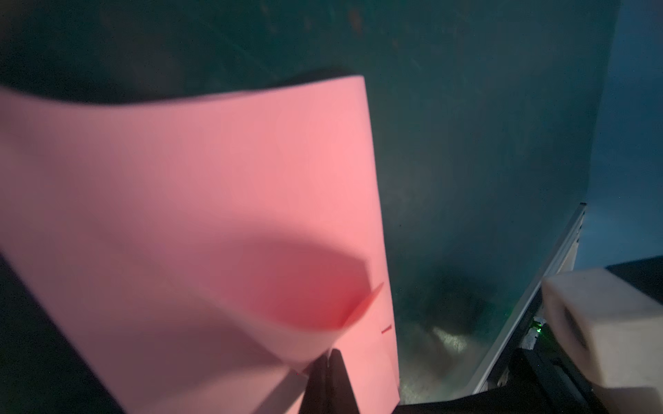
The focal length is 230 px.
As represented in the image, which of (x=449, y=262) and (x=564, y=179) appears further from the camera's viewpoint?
(x=564, y=179)

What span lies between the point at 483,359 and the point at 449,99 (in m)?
0.246

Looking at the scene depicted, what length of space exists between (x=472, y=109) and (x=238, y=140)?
125mm

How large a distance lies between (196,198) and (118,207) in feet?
0.049

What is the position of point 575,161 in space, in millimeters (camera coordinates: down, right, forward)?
(-66, 319, 298)

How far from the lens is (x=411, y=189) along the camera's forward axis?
109 millimetres

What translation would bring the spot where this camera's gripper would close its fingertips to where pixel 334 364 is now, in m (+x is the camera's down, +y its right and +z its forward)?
(-0.002, 0.003, -0.013)

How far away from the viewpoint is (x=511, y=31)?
132 millimetres

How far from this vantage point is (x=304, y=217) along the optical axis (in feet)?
0.252

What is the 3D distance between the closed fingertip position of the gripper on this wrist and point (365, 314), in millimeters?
23

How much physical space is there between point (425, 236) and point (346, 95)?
0.266 feet

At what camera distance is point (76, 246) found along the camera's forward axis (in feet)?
0.158

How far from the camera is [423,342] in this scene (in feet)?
0.486

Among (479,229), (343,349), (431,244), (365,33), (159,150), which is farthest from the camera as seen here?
(479,229)

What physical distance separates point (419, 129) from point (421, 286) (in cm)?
7.9

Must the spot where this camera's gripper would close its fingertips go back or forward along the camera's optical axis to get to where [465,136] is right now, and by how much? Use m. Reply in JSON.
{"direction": "forward", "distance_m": 0.032}

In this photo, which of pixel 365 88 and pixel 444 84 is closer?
pixel 365 88

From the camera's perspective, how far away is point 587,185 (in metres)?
0.387

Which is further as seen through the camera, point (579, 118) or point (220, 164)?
point (579, 118)

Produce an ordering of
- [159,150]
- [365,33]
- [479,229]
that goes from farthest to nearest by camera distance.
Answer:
1. [479,229]
2. [365,33]
3. [159,150]

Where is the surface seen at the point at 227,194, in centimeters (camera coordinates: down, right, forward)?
(-0.6, -2.7, 6.2)

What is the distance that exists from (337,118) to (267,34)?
0.029 meters

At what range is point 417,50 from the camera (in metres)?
0.093

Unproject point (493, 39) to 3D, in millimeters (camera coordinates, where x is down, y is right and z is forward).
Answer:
(-88, 87, 123)

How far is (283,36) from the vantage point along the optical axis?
2.45 inches

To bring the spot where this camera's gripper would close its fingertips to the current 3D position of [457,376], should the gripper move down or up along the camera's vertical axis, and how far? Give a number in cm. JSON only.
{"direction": "down", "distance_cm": 7.7}

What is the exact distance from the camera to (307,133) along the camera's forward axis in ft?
0.232
